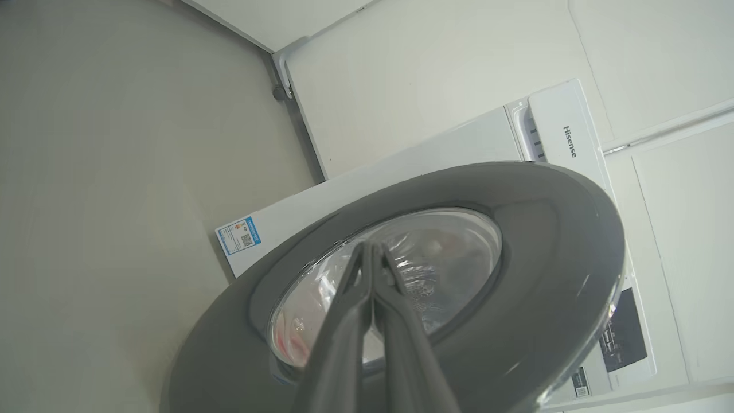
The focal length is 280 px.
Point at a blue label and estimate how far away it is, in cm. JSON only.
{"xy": [240, 236], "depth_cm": 63.8}
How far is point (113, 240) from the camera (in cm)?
44.1
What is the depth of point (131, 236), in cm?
46.6
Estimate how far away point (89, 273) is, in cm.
40.1
